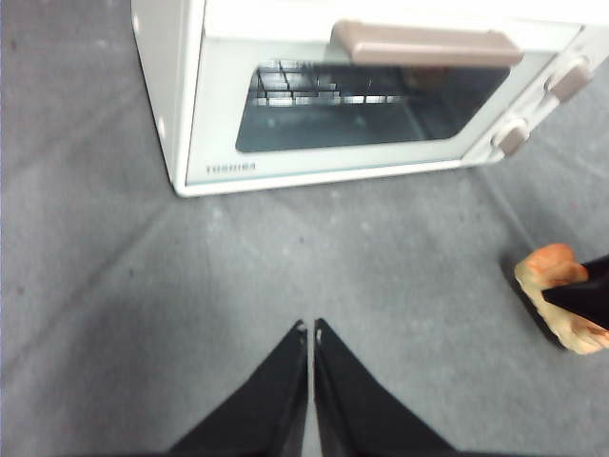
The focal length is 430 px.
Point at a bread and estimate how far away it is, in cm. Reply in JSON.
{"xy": [547, 266], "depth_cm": 40.4}
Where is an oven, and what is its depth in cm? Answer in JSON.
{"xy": [218, 114], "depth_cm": 28.3}
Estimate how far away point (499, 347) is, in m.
0.40
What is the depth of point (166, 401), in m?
0.29
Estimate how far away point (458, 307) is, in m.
0.41
